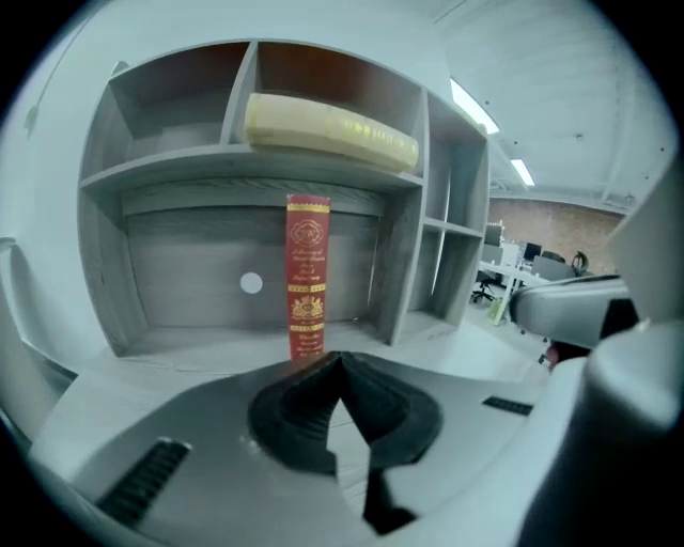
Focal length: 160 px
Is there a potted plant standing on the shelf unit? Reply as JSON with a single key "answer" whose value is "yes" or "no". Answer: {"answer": "no"}
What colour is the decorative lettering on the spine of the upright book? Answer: Gold
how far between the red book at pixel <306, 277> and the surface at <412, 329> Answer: 34.9cm
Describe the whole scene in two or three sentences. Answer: A gripper with dark fingertips reaches towards a grey wooden shelf unit on a white surface. A red book stands upright in front of the gripper, and a thick pale book lies on its side on an upper shelf. To the right, an office area with desks, chairs and a brick wall can be seen under ceiling lights.
